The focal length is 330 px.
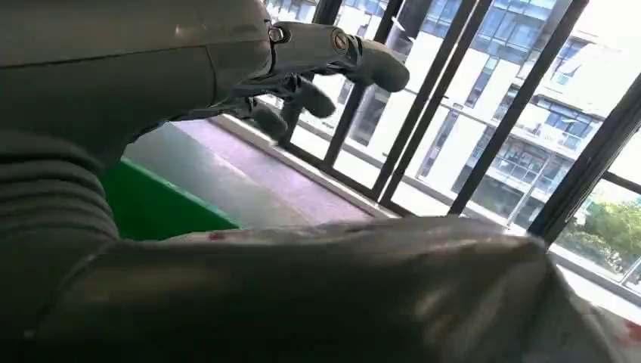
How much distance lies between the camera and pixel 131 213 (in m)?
0.478

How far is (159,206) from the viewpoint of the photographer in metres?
0.467

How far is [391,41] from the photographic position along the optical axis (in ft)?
9.701

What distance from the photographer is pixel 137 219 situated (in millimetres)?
478

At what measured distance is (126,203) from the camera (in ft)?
1.560

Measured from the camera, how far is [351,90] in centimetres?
317.5

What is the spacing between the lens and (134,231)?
48.4cm

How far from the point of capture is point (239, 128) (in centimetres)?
338.4

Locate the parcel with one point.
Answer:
(363,296)
